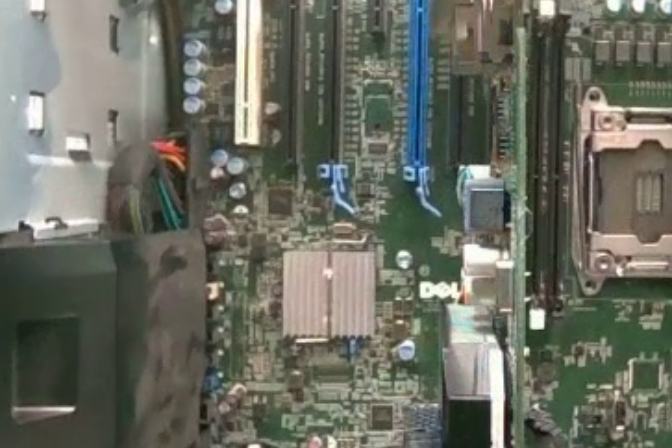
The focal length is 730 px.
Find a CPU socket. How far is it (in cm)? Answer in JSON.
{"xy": [648, 167], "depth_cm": 36.2}
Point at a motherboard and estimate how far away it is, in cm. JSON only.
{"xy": [656, 102], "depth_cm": 36.3}
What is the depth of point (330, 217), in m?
0.360
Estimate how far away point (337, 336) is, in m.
0.359
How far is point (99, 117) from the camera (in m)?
0.284
